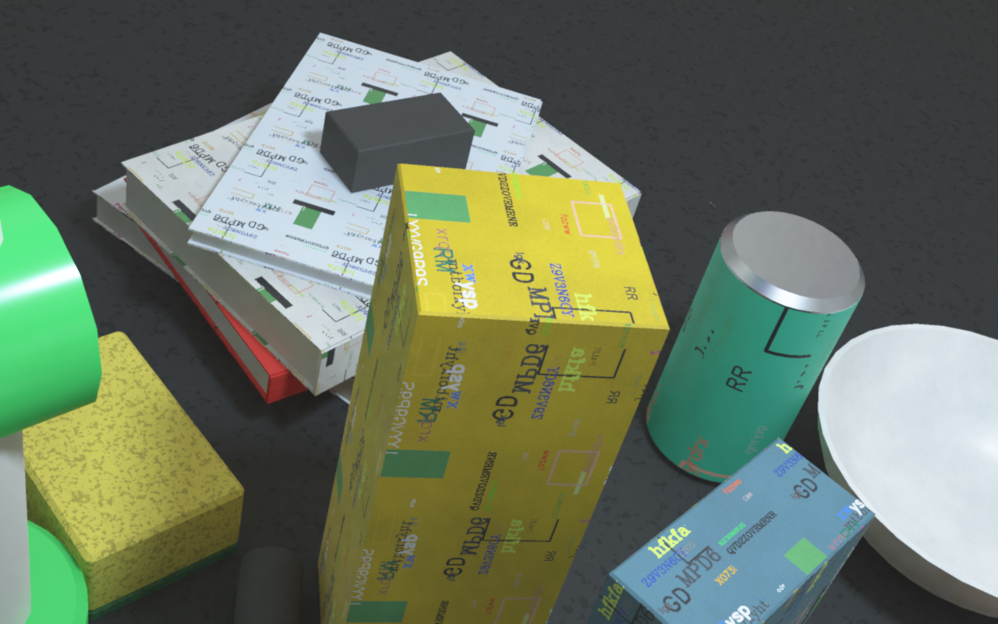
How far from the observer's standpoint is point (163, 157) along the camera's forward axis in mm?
605

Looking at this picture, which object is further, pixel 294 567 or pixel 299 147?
pixel 299 147

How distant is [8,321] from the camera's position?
1.120 feet

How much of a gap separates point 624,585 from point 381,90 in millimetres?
398

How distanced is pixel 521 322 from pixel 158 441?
8.50 inches

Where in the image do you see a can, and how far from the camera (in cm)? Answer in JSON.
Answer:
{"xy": [752, 342], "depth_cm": 55.2}

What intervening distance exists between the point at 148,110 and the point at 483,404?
1.426ft

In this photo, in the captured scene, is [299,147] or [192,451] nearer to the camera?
[192,451]

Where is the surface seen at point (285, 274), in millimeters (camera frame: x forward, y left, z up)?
(564, 94, 16)

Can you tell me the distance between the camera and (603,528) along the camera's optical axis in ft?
1.903

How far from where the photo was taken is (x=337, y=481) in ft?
1.597

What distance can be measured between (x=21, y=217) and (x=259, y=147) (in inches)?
10.34

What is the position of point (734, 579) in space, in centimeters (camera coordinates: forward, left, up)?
(34.2, -6.3, -7.2)

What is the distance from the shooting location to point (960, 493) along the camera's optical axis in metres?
0.641

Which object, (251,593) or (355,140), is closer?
(251,593)

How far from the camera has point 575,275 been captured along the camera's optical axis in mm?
373

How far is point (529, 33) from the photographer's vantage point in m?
0.895

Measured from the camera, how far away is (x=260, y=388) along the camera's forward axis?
570mm
